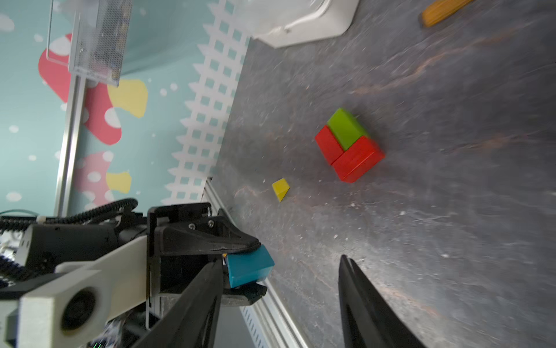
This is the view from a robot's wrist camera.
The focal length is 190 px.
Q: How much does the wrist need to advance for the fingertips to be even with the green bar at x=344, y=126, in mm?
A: 221 millimeters
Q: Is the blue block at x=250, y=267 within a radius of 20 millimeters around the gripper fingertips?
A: nope
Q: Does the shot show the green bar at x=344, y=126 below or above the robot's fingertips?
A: above
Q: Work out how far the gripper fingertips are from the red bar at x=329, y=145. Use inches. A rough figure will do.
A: 9 inches
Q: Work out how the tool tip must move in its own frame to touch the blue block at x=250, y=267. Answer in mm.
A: 17 millimeters left, 30 millimeters down, 30 millimeters forward
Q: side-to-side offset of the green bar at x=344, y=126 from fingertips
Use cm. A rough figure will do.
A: 10 centimeters right
